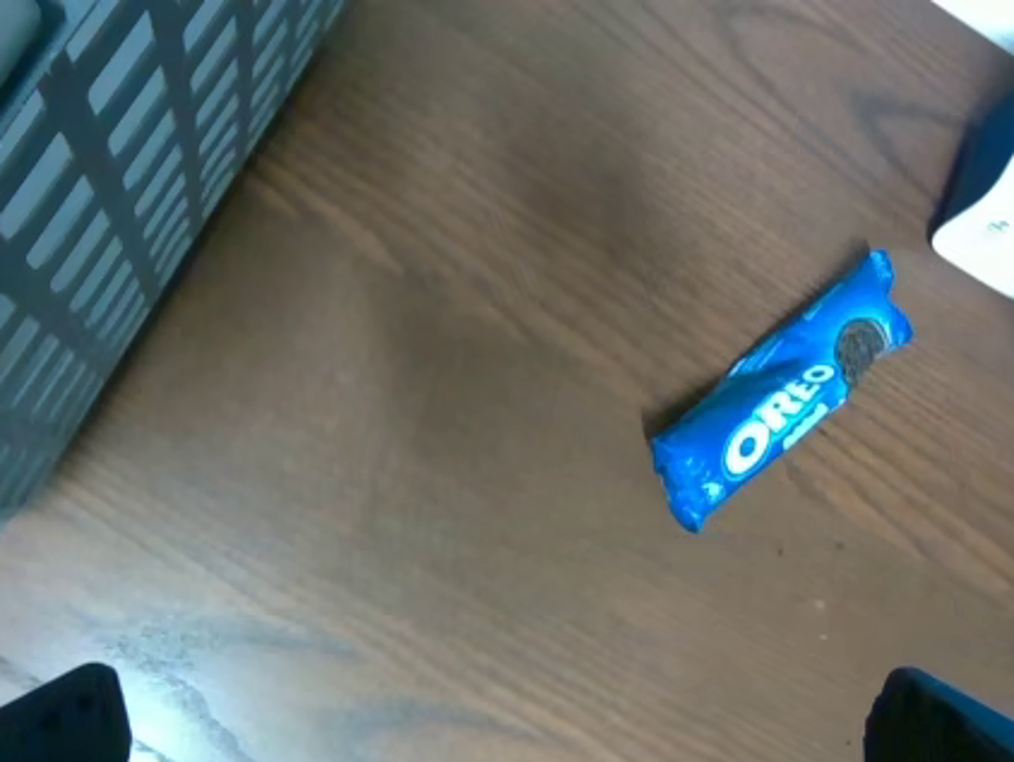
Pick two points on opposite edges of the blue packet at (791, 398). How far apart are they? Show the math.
Physical size ≈ 5.5 cm
Edge pixels: (750, 351), (815, 425)
Size in the image = √((815 - 750)² + (425 - 351)²) = 98 px
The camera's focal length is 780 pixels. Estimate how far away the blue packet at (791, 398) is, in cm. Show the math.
Distance = focal length · physical size / size in the image = 780 · 5.5 / 98 = 43.8 cm
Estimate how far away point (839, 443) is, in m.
0.458
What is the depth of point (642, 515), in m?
0.427
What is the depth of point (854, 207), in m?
0.483
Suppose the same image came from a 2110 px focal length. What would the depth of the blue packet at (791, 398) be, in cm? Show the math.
Distance = focal length · physical size / size in the image = 2110 · 5.5 / 98 = 118.4 cm
